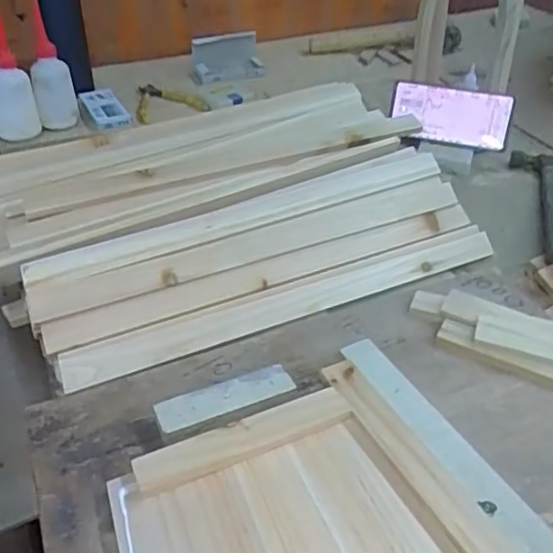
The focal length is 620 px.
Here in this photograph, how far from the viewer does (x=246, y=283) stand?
0.576m

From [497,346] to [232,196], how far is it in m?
0.286

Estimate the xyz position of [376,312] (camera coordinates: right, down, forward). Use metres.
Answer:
(0.094, 0.033, 0.580)

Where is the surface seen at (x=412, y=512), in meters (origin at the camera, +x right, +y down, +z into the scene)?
(0.087, 0.151, 0.402)

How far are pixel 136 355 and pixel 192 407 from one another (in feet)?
0.277

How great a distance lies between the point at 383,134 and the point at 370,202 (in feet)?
0.340

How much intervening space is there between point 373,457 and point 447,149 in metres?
0.542

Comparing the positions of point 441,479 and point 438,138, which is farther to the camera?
point 438,138

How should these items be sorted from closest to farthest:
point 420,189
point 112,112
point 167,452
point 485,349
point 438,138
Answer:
point 167,452 → point 485,349 → point 420,189 → point 438,138 → point 112,112

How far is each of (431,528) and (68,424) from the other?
10.68 inches

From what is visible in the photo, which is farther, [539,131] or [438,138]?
[539,131]

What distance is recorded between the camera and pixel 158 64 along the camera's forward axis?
1.177 metres

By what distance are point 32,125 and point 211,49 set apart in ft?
1.262

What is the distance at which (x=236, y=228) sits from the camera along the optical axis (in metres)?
0.599

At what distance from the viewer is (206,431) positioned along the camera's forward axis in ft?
1.456

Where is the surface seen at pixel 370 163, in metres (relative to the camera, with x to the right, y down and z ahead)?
(0.104, -0.126, 0.688)

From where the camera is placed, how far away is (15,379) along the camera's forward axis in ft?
2.801

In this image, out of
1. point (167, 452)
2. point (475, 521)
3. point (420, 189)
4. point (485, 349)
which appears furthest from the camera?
point (420, 189)

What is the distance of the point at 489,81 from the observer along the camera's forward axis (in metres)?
0.857

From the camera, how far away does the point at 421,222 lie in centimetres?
66.0

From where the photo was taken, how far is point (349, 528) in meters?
0.393

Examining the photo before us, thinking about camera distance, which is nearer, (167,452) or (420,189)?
(167,452)

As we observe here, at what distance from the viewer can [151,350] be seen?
0.524 m
